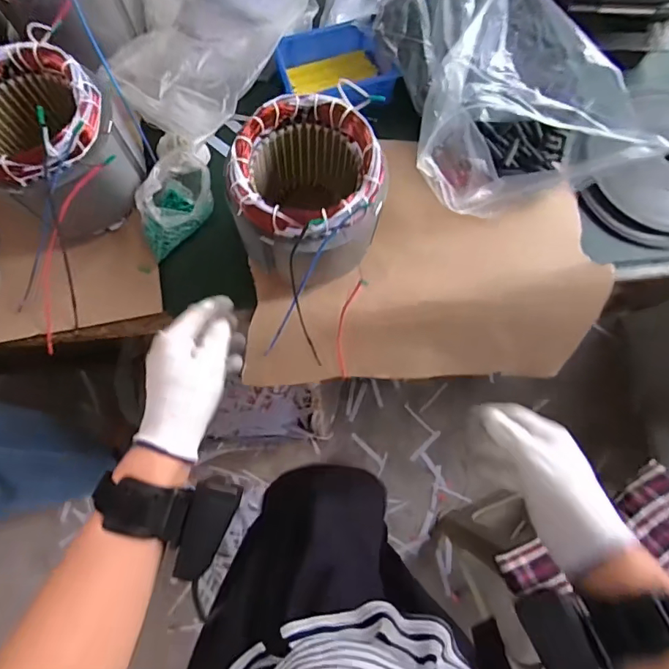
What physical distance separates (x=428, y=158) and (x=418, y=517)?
103.8cm

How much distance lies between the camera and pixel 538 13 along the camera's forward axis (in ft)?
1.80

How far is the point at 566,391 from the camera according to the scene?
141.9 cm

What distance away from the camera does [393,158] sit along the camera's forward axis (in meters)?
0.55

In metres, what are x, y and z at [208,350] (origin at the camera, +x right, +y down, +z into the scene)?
(-0.103, 0.013, 0.383)

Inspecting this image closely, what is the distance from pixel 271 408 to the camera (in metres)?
1.15

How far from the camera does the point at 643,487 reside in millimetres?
871

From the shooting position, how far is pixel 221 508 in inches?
13.82

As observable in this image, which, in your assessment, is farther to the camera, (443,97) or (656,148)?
(656,148)

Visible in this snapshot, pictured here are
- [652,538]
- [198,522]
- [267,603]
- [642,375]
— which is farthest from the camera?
[642,375]

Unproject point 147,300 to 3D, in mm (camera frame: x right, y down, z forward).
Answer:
(-231, -42, 574)

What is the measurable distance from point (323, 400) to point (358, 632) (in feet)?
2.25

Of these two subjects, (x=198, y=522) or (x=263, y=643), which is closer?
(x=198, y=522)

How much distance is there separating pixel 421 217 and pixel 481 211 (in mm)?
69

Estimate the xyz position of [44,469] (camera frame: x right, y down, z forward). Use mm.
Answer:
(-475, 221, 767)

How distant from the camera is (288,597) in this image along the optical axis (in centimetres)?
47.1

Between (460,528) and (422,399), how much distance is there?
33.8 centimetres

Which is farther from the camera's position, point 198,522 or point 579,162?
point 579,162

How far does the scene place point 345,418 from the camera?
1.32 m

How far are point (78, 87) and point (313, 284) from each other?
0.31 metres

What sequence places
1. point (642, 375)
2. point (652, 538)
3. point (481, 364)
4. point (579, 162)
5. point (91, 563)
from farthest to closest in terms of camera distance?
point (642, 375), point (652, 538), point (481, 364), point (579, 162), point (91, 563)

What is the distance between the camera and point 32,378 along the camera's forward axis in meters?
1.25

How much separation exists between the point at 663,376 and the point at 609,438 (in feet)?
1.04
